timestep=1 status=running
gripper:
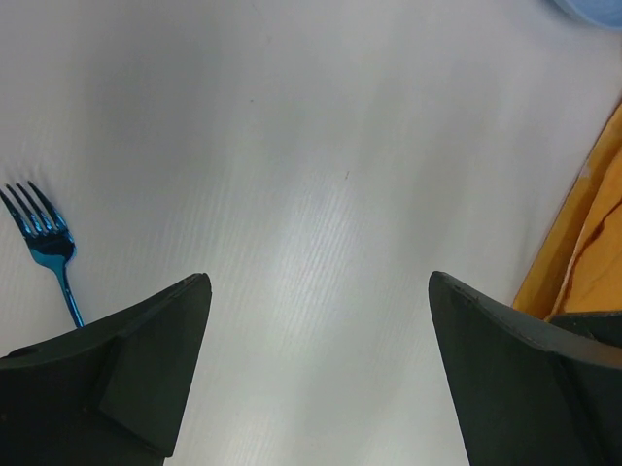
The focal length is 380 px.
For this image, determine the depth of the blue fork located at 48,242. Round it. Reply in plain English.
Relative to the camera, the blue fork located at 48,242 sits at a depth of 23 cm.
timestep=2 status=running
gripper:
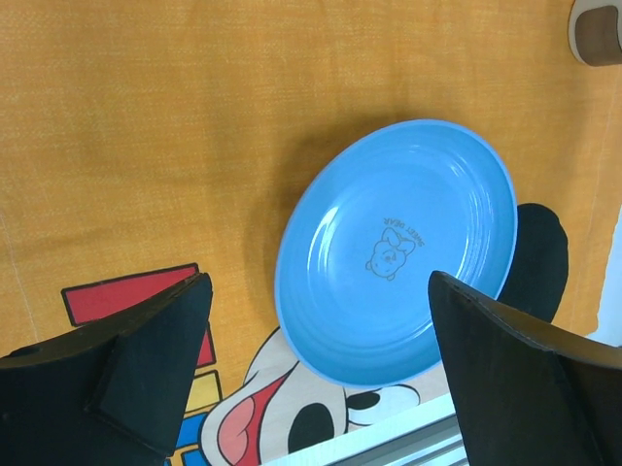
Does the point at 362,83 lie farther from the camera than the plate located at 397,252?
no
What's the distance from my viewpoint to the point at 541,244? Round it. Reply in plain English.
The camera sees the point at 541,244 at a depth of 36 cm.
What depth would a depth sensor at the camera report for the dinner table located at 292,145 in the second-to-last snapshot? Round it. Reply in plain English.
The camera's distance to the dinner table located at 292,145 in the second-to-last snapshot comes out to 26 cm.
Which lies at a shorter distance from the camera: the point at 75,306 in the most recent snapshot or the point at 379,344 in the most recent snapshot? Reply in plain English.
When the point at 75,306 in the most recent snapshot and the point at 379,344 in the most recent snapshot are compared by distance to the camera, the closer is the point at 75,306 in the most recent snapshot.
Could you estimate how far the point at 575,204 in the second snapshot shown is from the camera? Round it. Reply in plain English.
The camera depth at the point at 575,204 in the second snapshot shown is 36 cm.
